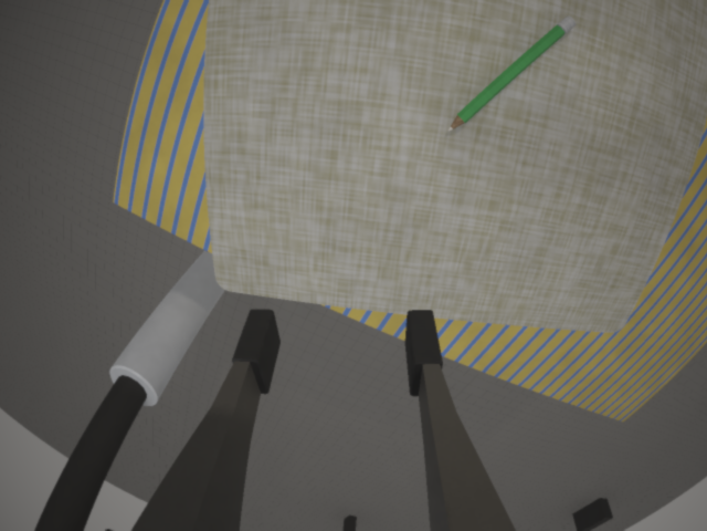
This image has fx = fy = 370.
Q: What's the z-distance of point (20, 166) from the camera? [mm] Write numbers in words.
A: One thousand two hundred nine millimetres.
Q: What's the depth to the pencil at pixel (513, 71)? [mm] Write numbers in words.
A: Two hundred forty-three millimetres.
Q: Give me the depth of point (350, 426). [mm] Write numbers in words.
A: One thousand seven hundred sixty millimetres.
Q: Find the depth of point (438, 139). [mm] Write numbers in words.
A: Two hundred eighty-nine millimetres.
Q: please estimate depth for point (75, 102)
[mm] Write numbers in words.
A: One thousand fifty-four millimetres.
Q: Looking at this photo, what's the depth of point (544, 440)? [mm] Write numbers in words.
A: One thousand seven hundred thirty-seven millimetres.
